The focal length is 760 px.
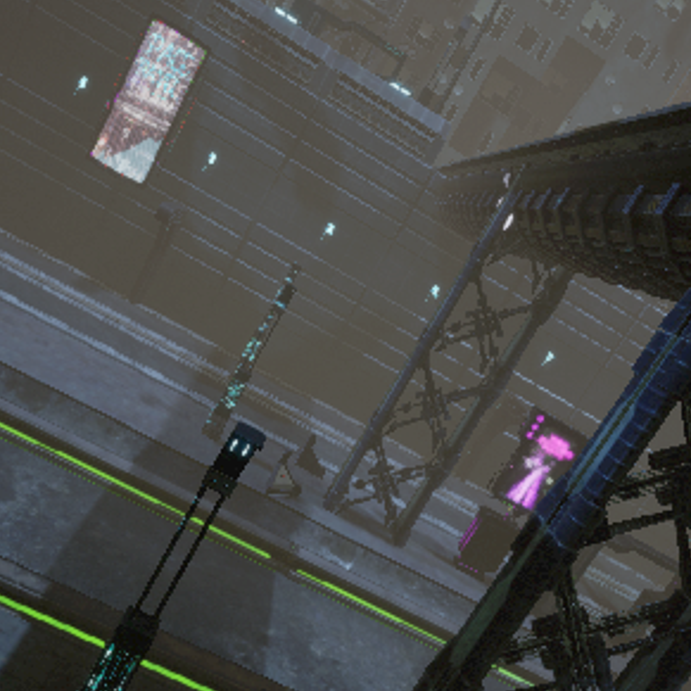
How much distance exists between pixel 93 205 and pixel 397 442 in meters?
17.9

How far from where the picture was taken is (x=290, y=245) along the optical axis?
117ft

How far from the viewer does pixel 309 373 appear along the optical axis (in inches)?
1455

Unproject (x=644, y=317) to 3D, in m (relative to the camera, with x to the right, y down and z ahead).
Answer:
(14.45, -1.21, 36.80)

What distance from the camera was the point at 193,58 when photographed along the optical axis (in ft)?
112

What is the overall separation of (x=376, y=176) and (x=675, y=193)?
79.2ft

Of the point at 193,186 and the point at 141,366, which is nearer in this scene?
the point at 141,366

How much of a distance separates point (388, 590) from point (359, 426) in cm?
1530

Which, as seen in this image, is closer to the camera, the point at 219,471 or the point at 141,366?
the point at 219,471

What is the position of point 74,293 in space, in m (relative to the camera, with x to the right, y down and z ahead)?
(-11.08, -1.98, 31.72)

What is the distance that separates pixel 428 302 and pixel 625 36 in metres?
24.2

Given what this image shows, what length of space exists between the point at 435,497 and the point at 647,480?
22133 millimetres

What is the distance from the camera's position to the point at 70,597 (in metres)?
13.9

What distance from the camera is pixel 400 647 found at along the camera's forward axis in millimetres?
20355

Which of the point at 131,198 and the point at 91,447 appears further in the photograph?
the point at 131,198

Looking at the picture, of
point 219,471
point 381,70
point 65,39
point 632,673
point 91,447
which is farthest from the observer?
point 381,70

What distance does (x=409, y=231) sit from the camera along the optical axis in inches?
1406

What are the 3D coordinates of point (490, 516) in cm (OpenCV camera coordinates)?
(485, 580, 2487)

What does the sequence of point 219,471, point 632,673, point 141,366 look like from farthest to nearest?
point 141,366, point 632,673, point 219,471

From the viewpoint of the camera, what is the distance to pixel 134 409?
76.5ft

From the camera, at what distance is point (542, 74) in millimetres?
48481

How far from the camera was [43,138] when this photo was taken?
34.4 m

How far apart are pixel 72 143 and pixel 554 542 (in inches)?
1217
